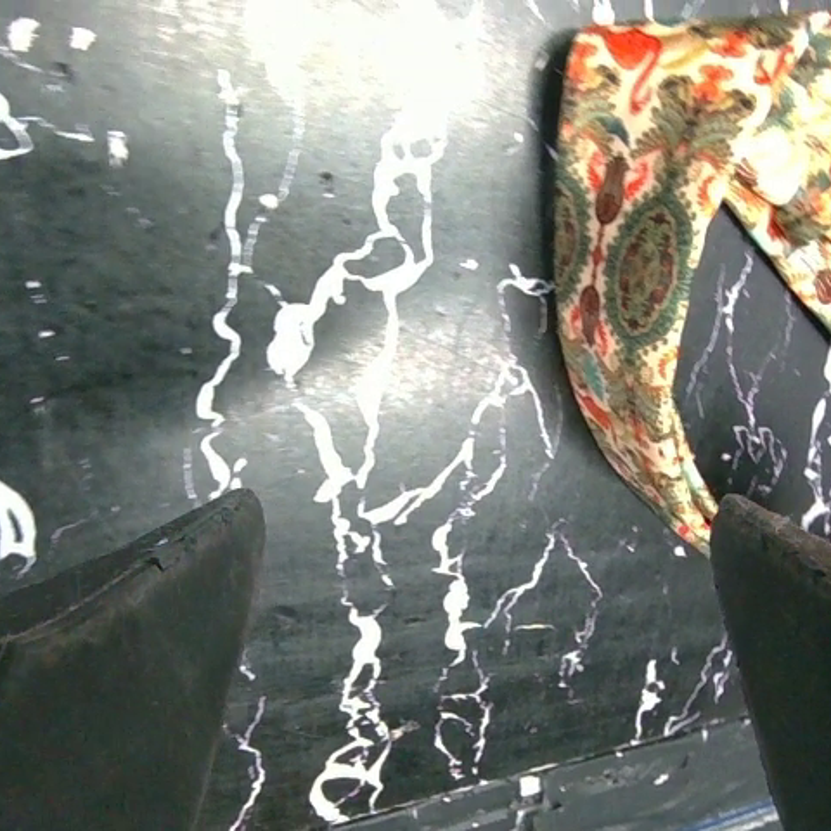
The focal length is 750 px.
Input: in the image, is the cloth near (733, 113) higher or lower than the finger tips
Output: higher
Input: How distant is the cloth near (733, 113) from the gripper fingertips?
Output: 12.7 centimeters
